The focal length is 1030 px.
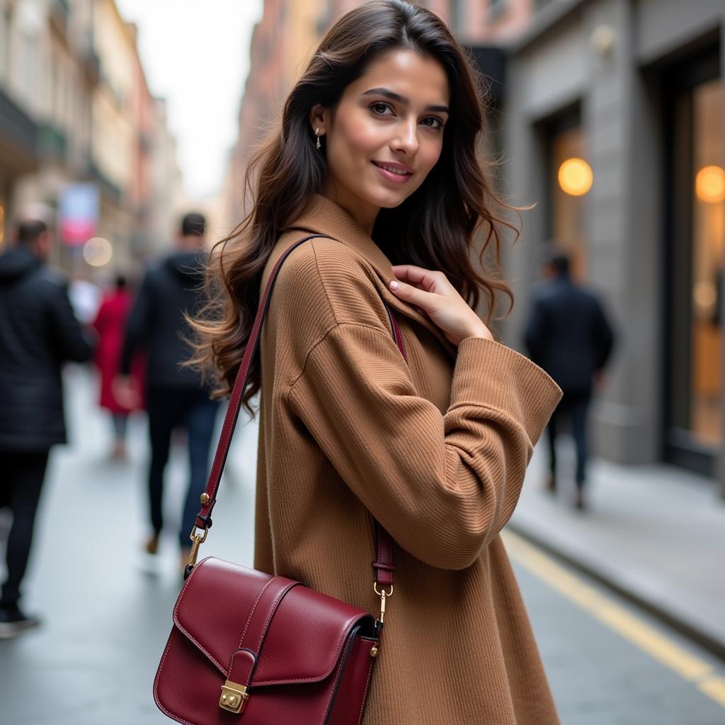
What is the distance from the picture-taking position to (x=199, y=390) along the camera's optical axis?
5.85 meters

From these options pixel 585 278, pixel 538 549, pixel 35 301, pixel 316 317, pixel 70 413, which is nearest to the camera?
pixel 316 317

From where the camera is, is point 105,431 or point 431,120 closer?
point 431,120

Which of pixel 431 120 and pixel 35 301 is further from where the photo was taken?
pixel 35 301

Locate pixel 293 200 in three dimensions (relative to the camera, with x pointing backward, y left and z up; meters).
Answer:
(-1.82, 0.12, 0.29)

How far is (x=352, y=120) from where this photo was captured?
1.75 meters

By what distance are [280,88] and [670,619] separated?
4331cm

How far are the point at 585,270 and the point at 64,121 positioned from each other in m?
26.3

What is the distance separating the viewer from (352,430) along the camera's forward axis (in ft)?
5.04

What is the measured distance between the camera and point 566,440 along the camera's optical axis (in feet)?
37.7

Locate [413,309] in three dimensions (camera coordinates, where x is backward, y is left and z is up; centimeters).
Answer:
(-174, -9, 9)

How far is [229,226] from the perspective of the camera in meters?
2.41

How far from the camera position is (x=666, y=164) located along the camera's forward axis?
9789mm

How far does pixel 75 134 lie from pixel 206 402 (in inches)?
1292

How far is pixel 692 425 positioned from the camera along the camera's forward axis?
9.38 metres

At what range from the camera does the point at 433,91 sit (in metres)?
1.76

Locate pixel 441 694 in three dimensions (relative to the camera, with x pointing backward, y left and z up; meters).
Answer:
(-1.65, -0.13, -0.53)

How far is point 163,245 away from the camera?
262 feet

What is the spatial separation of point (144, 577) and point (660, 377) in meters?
5.75

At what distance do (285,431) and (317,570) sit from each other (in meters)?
0.23

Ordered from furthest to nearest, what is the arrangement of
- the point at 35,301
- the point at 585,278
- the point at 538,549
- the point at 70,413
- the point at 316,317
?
the point at 70,413 > the point at 585,278 > the point at 538,549 > the point at 35,301 > the point at 316,317

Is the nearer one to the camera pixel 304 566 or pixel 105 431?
pixel 304 566

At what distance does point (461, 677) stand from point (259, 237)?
831 millimetres
